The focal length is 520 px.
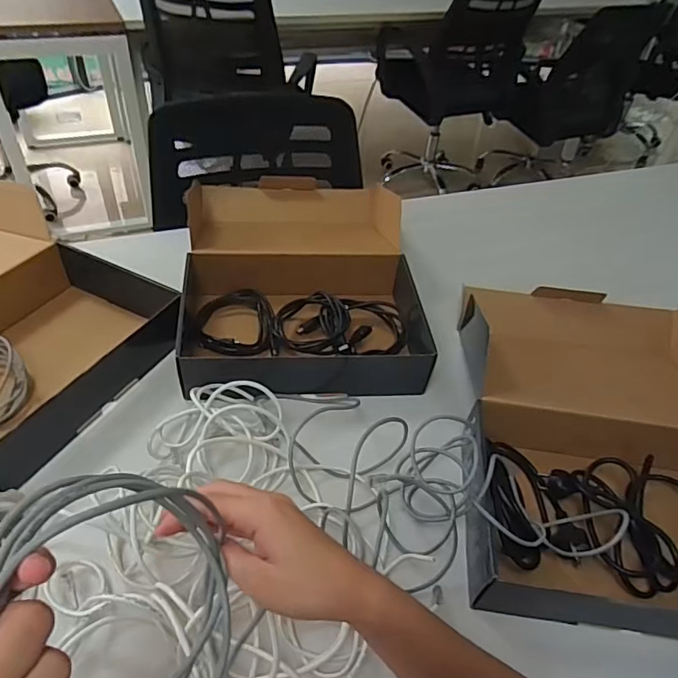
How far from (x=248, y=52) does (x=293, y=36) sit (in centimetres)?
75.4

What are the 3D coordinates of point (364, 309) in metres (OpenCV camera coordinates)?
(0.039, -0.039, 0.837)

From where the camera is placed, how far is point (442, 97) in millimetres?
2365

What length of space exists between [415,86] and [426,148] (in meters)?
0.441

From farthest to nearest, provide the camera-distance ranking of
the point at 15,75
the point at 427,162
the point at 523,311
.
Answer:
the point at 427,162 > the point at 15,75 > the point at 523,311

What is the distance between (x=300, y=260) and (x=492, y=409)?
1.305 feet

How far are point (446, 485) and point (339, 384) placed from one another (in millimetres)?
230

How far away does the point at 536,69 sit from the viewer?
2.474m

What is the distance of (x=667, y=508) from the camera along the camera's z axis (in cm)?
62.5

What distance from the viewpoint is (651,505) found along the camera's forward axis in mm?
628

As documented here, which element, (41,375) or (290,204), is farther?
(290,204)

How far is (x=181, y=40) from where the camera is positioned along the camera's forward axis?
181.6 cm

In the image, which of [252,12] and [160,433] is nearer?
[160,433]

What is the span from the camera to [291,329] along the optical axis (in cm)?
81.6

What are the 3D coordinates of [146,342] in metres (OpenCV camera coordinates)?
(-0.274, 0.010, 0.733)

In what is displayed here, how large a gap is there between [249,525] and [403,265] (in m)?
0.614

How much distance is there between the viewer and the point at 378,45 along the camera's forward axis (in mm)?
2430

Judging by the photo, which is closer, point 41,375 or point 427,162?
point 41,375

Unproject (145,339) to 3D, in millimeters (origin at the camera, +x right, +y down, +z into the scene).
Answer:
(-276, 5, 734)

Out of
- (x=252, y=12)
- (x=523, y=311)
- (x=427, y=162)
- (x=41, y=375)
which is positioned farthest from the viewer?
(x=427, y=162)

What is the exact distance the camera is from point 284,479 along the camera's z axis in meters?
0.594

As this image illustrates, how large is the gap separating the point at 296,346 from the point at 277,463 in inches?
7.66

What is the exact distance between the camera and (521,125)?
2.601 meters
